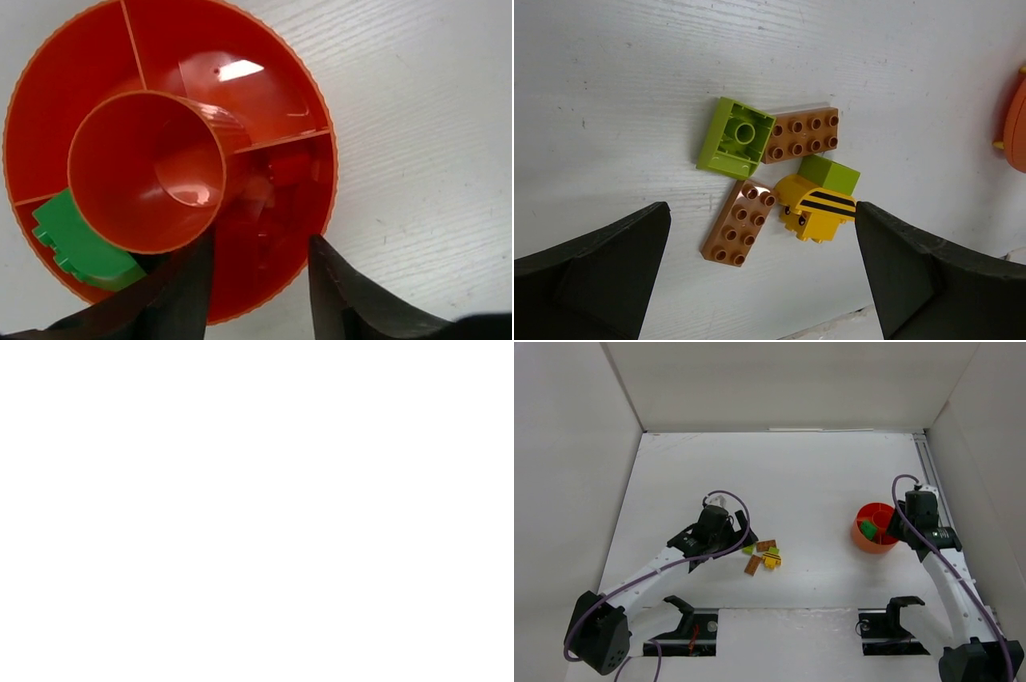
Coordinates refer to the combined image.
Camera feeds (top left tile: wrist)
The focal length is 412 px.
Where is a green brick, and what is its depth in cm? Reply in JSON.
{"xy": [80, 246], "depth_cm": 16.4}
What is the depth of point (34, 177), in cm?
19.3
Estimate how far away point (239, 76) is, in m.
0.240
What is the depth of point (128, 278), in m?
0.168
